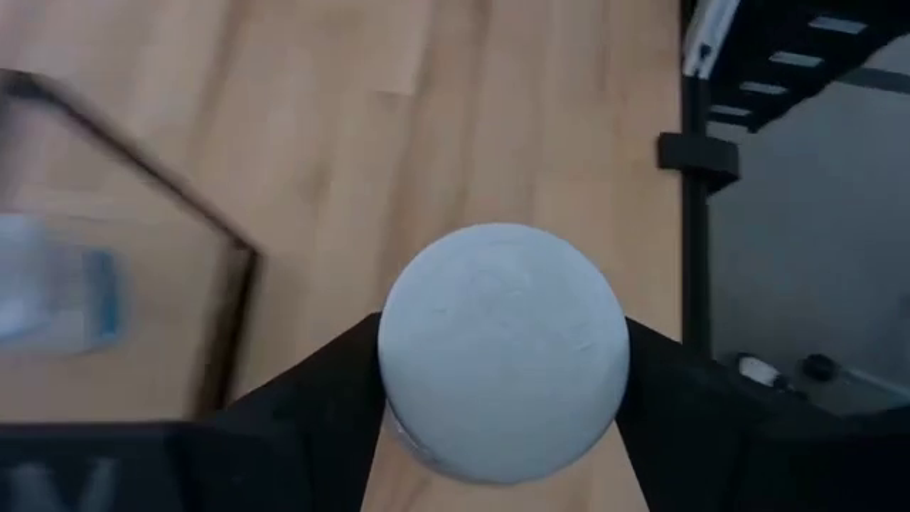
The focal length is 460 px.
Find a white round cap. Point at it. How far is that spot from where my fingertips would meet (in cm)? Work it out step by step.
Where the fingertips would meet: at (501, 340), depth ≈ 11.0 cm
White round cap: at (504, 334), depth ≈ 9.2 cm
Forward = object depth − fingertip depth = 9.2 − 11.0 = -1.8 cm
Right of the fingertips ≈ -0.1 cm
Down from the fingertips ≈ -0.4 cm
Total distance = √(forward² + right² + down²) = √((-1.8)² + (-0.1)² + (-0.4)²) = 1.8 cm
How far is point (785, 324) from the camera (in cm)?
118.0
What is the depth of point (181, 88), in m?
0.310
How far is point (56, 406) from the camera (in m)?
0.215
